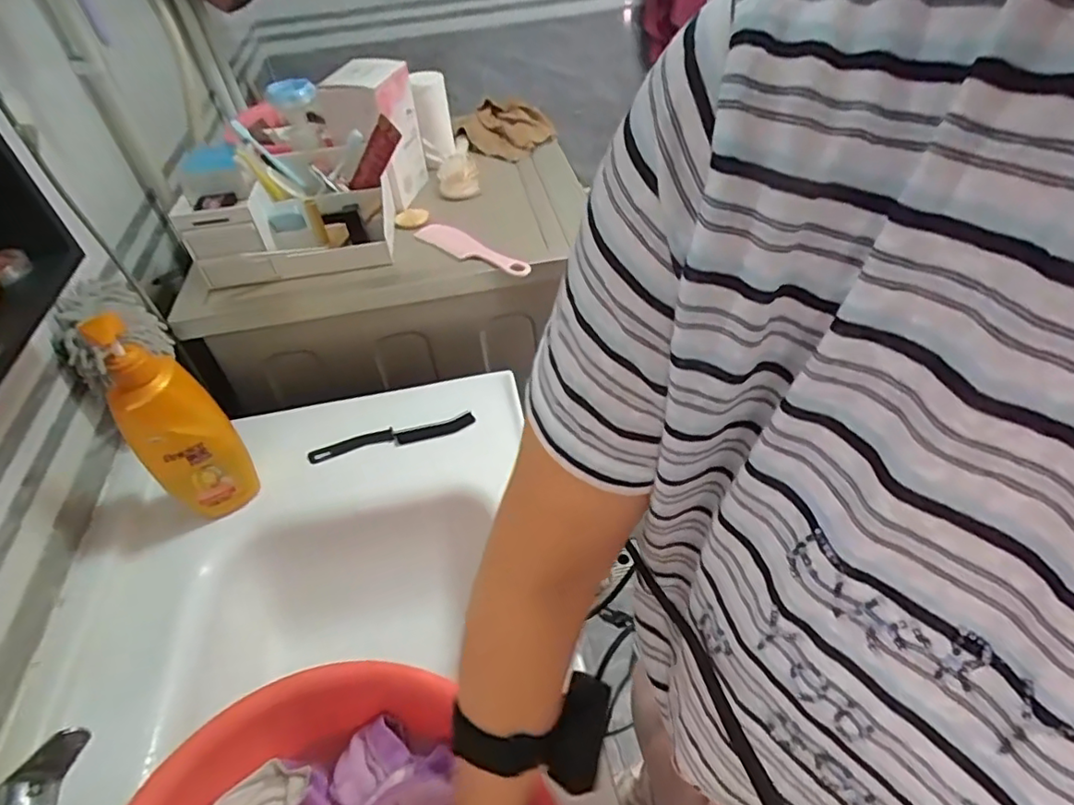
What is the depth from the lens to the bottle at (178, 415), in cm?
59.7
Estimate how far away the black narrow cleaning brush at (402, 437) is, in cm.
74.6
